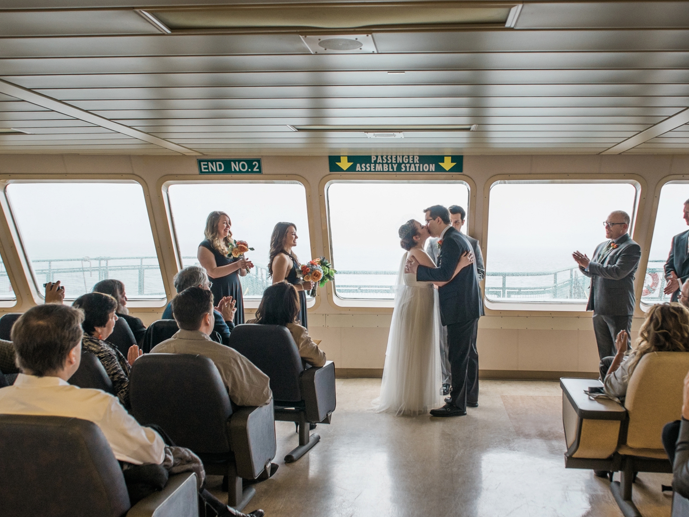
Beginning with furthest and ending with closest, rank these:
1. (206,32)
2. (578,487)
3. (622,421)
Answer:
1. (578,487)
2. (622,421)
3. (206,32)

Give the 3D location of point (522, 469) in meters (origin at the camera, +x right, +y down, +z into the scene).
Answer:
(1.25, 1.48, 3.19)

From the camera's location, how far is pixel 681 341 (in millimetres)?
2328

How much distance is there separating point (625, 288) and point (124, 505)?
446 centimetres

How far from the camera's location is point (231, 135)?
4493 mm

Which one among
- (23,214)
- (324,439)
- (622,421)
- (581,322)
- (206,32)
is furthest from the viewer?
(23,214)

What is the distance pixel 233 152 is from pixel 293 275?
1894mm

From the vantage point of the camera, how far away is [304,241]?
6.03 meters

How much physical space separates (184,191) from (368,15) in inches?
188

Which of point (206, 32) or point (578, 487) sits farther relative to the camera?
point (578, 487)

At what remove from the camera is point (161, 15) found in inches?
76.2

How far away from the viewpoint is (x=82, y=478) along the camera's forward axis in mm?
1520

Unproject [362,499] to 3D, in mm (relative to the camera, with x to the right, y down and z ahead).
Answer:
(114, 1477, 2861)

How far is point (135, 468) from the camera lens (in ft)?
5.83

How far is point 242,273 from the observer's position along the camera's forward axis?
4.95m

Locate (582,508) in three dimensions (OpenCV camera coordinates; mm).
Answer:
(1409, 1478, 2652)

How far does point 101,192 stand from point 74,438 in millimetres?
5514

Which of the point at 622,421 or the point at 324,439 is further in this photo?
the point at 324,439

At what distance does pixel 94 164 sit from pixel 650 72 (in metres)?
5.81

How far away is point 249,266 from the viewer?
4974mm

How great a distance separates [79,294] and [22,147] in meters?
2.44

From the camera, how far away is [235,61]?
95.1 inches

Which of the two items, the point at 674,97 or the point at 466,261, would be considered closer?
the point at 674,97
